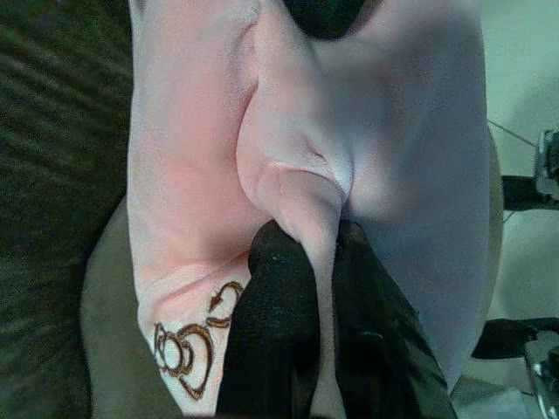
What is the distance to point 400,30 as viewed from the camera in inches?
3.78

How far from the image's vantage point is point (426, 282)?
0.108 m

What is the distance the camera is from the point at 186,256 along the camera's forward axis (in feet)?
0.389

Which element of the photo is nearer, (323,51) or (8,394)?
(323,51)

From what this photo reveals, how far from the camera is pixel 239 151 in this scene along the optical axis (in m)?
0.094

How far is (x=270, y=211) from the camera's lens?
86 millimetres

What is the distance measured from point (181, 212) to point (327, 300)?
0.065 m

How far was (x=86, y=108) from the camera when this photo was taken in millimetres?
431

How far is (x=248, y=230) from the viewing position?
102 mm

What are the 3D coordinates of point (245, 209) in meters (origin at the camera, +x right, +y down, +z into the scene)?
(-0.011, 0.000, 0.100)

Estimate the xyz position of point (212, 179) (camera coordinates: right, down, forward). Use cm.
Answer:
(-2.0, -0.9, 10.2)

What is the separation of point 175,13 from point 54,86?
1.281 ft

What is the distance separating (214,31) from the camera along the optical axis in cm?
8.8

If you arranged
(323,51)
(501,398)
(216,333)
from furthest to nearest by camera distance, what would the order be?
(501,398) > (216,333) > (323,51)

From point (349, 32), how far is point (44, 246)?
54.2 cm

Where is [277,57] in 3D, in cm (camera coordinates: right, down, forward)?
(-0.2, -3.6, 8.4)

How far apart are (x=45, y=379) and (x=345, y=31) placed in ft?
1.915

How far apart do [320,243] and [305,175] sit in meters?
0.018

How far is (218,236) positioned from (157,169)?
3.3 cm

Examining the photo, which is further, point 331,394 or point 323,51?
point 323,51

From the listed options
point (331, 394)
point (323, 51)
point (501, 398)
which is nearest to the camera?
point (331, 394)

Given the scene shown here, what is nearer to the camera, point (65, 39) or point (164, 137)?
point (164, 137)

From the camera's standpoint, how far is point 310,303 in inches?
2.56
